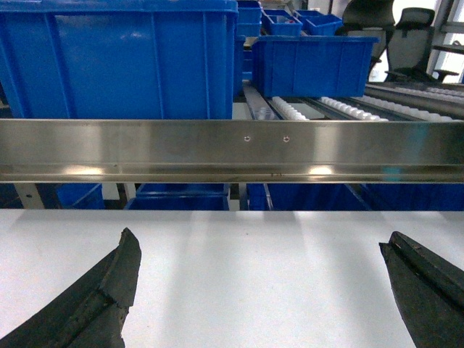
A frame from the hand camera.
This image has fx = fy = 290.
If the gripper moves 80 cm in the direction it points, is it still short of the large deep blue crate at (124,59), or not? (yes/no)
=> no
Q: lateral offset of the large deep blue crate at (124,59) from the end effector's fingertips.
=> That's 159 mm left.
